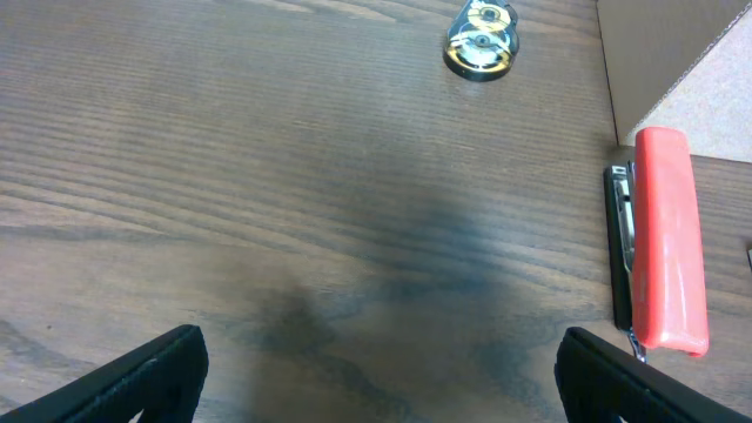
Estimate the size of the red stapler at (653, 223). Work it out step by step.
Real span ~ 9.7 cm
Opposite edges: (646, 128), (663, 345)
Apparent span = sqrt((663 - 646)**2 + (345 - 128)**2) = 218 px
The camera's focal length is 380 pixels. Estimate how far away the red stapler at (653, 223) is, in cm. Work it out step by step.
Depth = focal length * real span / apparent span = 380 * 9.7 / 218 = 16.9 cm
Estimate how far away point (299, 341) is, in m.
0.169
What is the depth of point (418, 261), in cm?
18.7
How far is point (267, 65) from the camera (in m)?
0.246
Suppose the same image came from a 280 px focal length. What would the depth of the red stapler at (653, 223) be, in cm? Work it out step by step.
Depth = focal length * real span / apparent span = 280 * 9.7 / 218 = 12.5 cm
